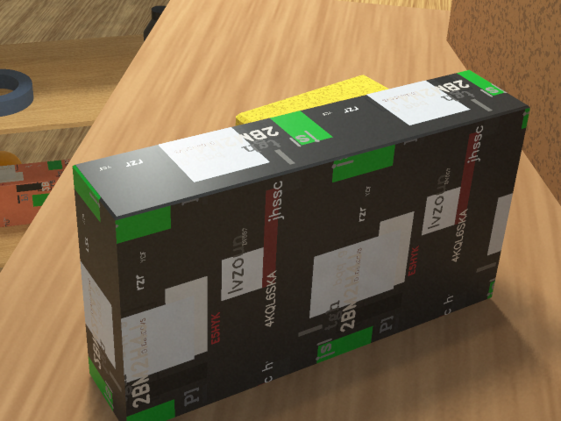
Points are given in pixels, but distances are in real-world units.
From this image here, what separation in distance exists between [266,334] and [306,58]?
0.300 m

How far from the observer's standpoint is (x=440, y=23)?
0.687 meters

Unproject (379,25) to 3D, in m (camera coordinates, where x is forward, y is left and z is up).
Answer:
(0.678, -0.068, 0.126)

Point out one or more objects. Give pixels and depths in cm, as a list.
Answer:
- box (291, 239): 34.7 cm

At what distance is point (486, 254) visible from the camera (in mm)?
412

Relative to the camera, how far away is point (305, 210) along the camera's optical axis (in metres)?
0.343

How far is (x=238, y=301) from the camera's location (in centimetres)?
34.9

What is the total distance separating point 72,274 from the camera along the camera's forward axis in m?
0.432

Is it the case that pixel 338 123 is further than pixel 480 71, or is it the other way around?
pixel 480 71

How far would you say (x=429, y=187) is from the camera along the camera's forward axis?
14.61 inches

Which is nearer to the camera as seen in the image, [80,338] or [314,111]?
[314,111]

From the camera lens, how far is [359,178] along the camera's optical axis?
34.9 cm

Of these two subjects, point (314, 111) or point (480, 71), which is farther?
point (480, 71)

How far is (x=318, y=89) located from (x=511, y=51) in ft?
0.364

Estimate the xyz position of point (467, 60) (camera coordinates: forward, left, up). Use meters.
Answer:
(0.623, -0.117, 0.094)

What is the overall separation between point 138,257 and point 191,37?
35.8cm

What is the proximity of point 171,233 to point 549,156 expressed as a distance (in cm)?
25.8

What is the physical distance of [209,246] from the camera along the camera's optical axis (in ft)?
1.077
